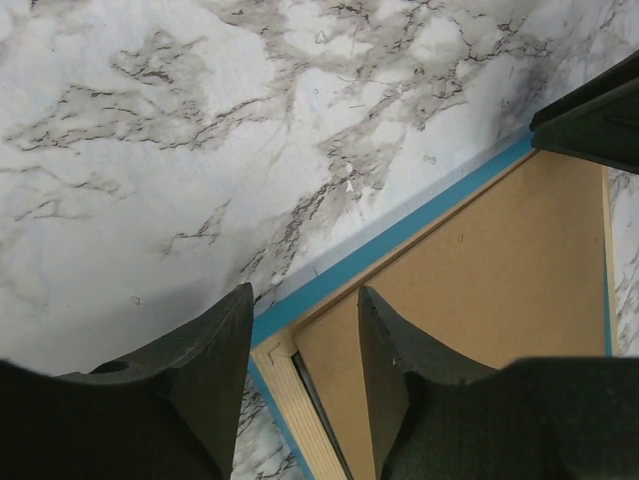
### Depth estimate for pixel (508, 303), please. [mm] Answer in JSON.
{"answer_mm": 277}

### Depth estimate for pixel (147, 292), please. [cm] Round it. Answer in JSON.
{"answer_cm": 15}

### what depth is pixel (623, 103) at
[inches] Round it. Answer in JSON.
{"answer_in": 8}

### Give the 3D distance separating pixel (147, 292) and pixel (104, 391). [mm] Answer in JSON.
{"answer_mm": 113}

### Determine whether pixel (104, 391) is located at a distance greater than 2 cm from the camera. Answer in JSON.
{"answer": true}

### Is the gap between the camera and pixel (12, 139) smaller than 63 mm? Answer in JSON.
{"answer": false}

